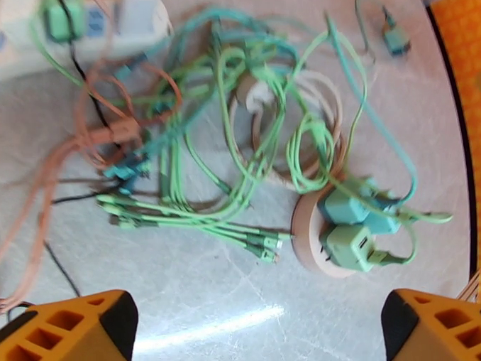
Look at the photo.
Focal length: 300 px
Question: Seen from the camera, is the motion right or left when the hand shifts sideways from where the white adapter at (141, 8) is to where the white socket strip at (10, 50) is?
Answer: left

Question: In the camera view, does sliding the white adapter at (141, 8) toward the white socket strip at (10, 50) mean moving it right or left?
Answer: left

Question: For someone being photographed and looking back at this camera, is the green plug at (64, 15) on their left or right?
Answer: right

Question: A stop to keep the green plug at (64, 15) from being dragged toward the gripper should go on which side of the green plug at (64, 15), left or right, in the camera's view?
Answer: right

